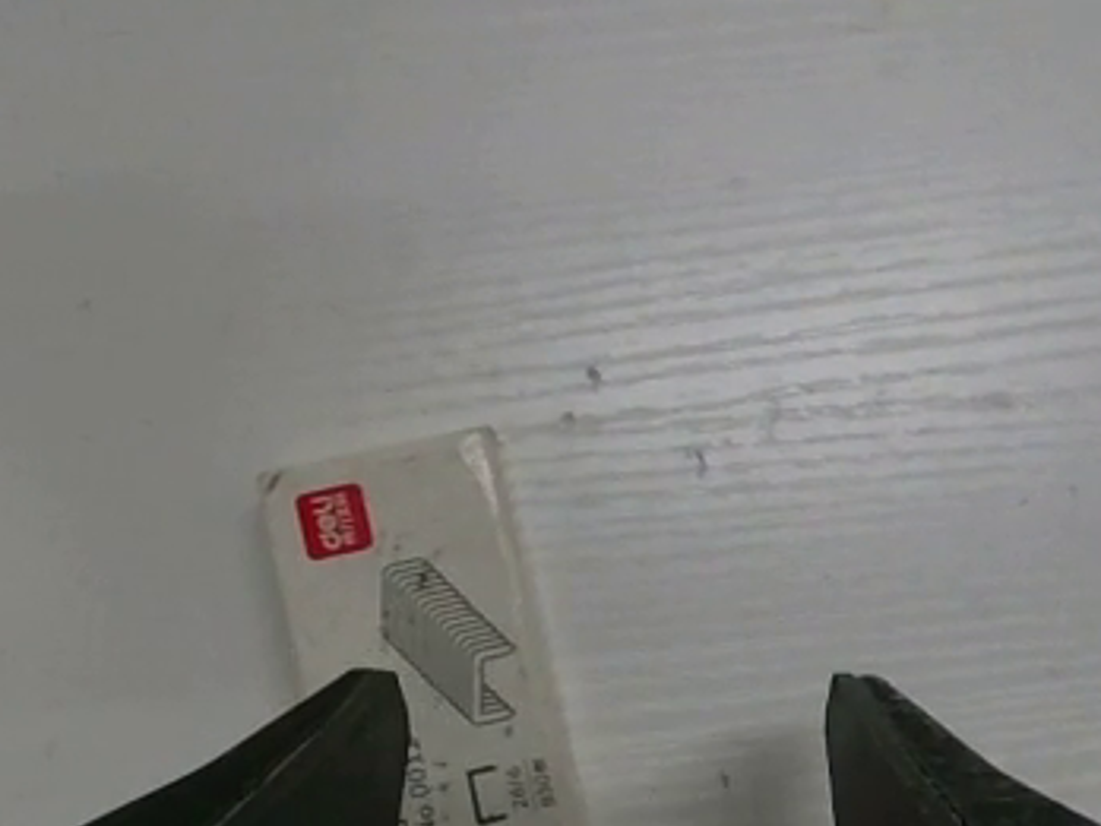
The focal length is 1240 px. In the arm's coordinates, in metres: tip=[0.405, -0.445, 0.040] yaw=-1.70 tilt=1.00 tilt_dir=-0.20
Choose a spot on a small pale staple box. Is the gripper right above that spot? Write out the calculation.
Small pale staple box: at (422, 647)
Where the gripper would land: (599, 700)
Gap right in the image ≈ -0.022 m
Gap up in the image ≈ 0.006 m
Image right, in the arm's axes = (cos(yaw), sin(yaw)) = (cos(-1.70), sin(-1.70)) = (-0.129, -0.992)
Image up, in the arm's axes = (-sin(yaw), cos(yaw)) = (0.992, -0.129)
Move = gap right × image right + gap up × image up = -0.022 × (-0.129, -0.992) + 0.006 × (0.992, -0.129) = (0.009, 0.021) m
Target = tip + move = (0.405, -0.445) + (0.009, 0.021) = (0.414, -0.424) m
Length of the move = √(0.009² + 0.021²) = 0.023 m
Lined up (within 0.02 m)? 0.023 ≥ 0.02, so no
